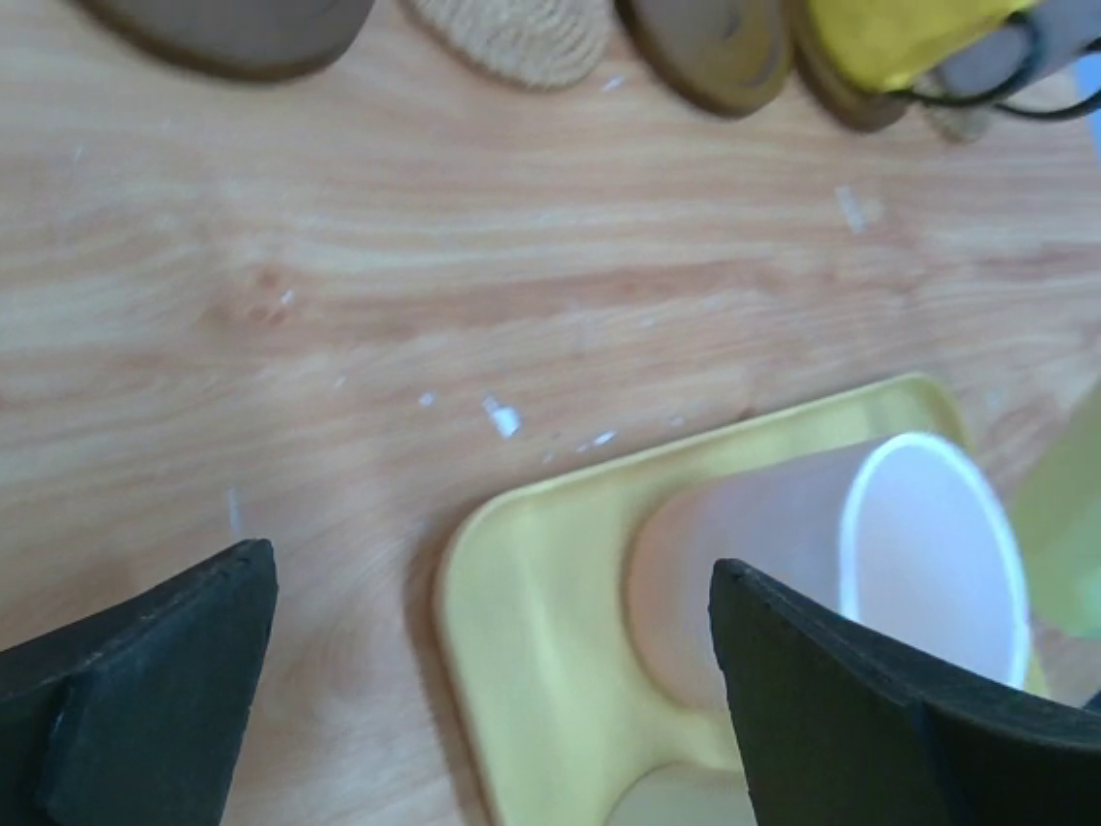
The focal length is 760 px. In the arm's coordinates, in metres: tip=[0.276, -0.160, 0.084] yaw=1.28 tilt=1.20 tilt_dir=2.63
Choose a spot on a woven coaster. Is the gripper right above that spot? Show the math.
Woven coaster: at (534, 43)
Going straight down, the gripper lands at: (354, 598)
Offset right in the image ≈ 0.049 m
Offset up in the image ≈ 0.209 m
Image right, in the arm's axes = (cos(yaw), sin(yaw)) = (cos(1.28), sin(1.28)) = (0.287, 0.958)
Image up, in the arm's axes = (-sin(yaw), cos(yaw)) = (-0.958, 0.287)
Move = offset right * image right + offset up * image up = 0.049 * (0.287, 0.958) + 0.209 * (-0.958, 0.287) = (-0.186, 0.107) m
Goal = tip + move = (0.276, -0.160) + (-0.186, 0.107) = (0.090, -0.053) m
Length of the move = sqrt((-0.186)^2 + 0.107^2) = 0.215 m
Lined up (within 0.02 m)? 0.215 >= 0.02, so no
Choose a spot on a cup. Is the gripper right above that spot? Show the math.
Cup: at (888, 528)
Going straight down, the gripper lands at: (354, 598)
Offset right in the image ≈ 0.163 m
Offset up in the image ≈ 0.030 m
Image right, in the arm's axes = (cos(yaw), sin(yaw)) = (cos(1.28), sin(1.28)) = (0.287, 0.958)
Image up, in the arm's axes = (-sin(yaw), cos(yaw)) = (-0.958, 0.287)
Move = offset right * image right + offset up * image up = 0.163 * (0.287, 0.958) + 0.030 * (-0.958, 0.287) = (0.018, 0.165) m
Goal = tip + move = (0.276, -0.160) + (0.018, 0.165) = (0.294, 0.005) m
Length of the move = sqrt(0.018^2 + 0.165^2) = 0.166 m
Lined up (within 0.02 m)? 0.166 >= 0.02, so no
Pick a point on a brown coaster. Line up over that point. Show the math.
Brown coaster: at (720, 49)
Going straight down, the gripper lands at: (354, 598)
Offset right in the image ≈ 0.145 m
Offset up in the image ≈ 0.253 m
Image right, in the arm's axes = (cos(yaw), sin(yaw)) = (cos(1.28), sin(1.28)) = (0.287, 0.958)
Image up, in the arm's axes = (-sin(yaw), cos(yaw)) = (-0.958, 0.287)
Move = offset right * image right + offset up * image up = 0.145 * (0.287, 0.958) + 0.253 * (-0.958, 0.287) = (-0.201, 0.212) m
Goal = tip + move = (0.276, -0.160) + (-0.201, 0.212) = (0.075, 0.052) m
Length of the move = sqrt((-0.201)^2 + 0.212^2) = 0.292 m
Already lined up (within 0.02 m)? 0.292 >= 0.02, so no
